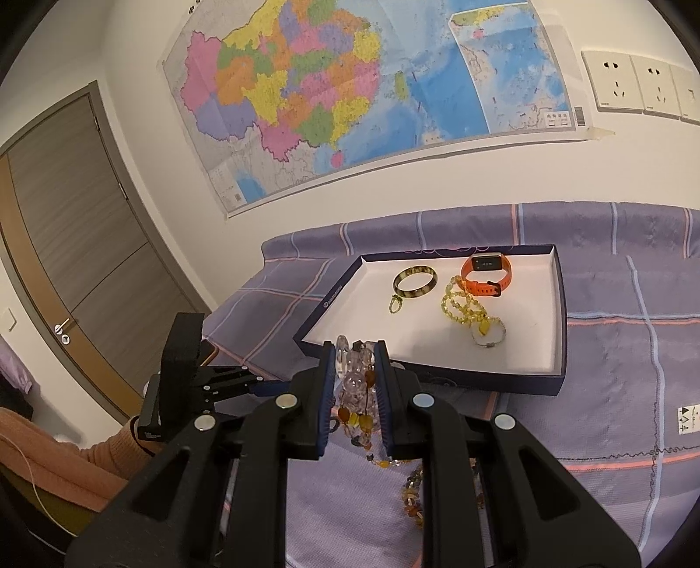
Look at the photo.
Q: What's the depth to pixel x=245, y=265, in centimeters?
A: 96.1 cm
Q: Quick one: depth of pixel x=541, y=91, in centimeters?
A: 22.0 cm
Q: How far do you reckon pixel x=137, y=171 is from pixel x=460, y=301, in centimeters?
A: 166.0 cm
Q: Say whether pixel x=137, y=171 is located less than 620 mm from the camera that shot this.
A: no
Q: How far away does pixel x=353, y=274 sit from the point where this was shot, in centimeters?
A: 42.3 cm
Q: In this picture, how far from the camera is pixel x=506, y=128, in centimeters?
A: 28.7 cm
